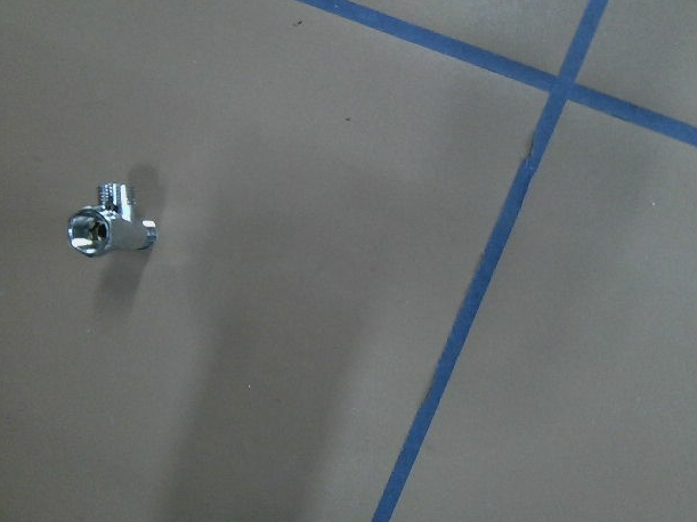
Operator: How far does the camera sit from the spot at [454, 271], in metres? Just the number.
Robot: 0.319
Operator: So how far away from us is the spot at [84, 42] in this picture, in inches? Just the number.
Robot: 13.3
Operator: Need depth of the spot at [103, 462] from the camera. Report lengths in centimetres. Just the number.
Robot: 34.8
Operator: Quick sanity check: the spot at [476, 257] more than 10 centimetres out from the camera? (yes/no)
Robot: Yes.
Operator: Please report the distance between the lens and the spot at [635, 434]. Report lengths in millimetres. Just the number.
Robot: 311
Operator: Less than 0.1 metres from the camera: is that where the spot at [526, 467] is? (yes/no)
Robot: No.
